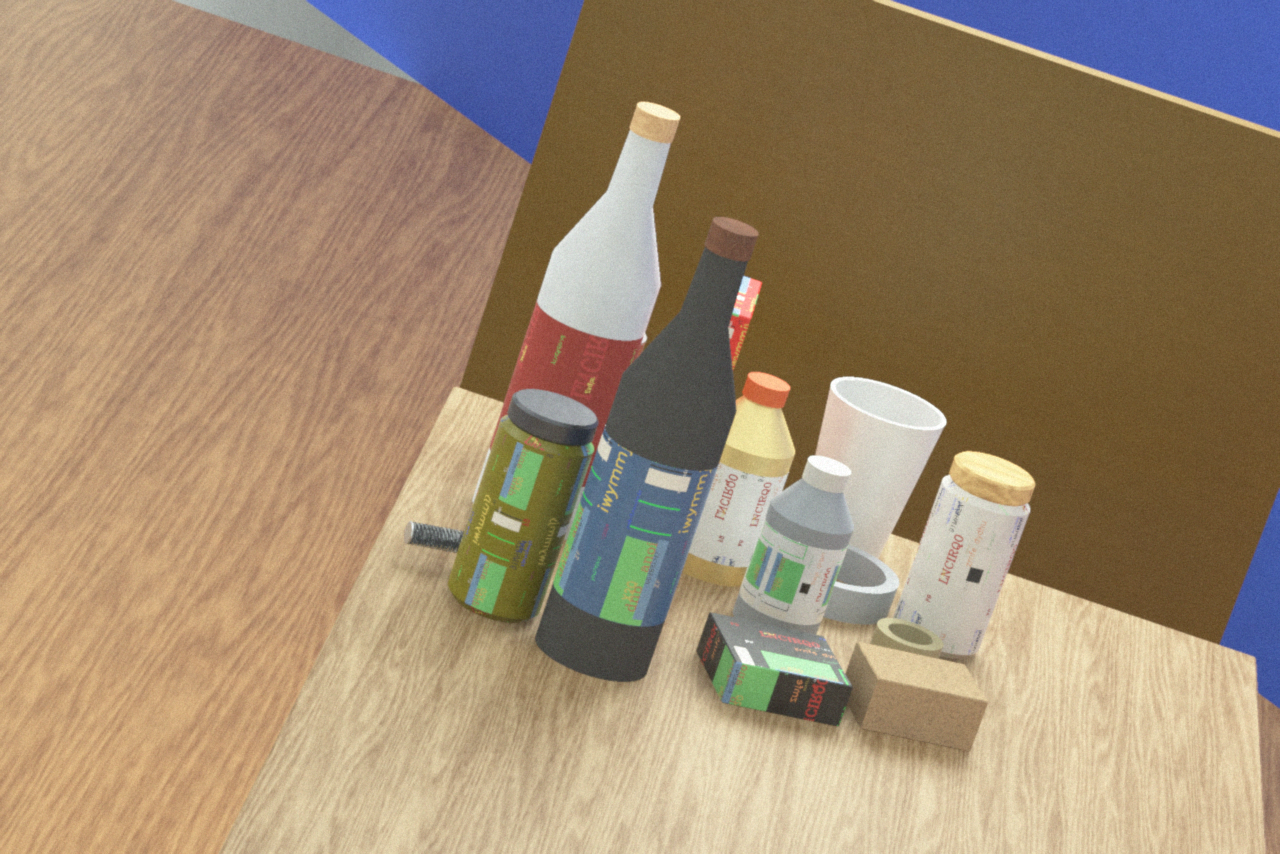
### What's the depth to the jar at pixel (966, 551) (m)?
3.19

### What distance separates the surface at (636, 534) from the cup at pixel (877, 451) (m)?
0.39

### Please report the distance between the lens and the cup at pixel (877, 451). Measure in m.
3.31

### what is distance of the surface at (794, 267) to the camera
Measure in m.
3.69

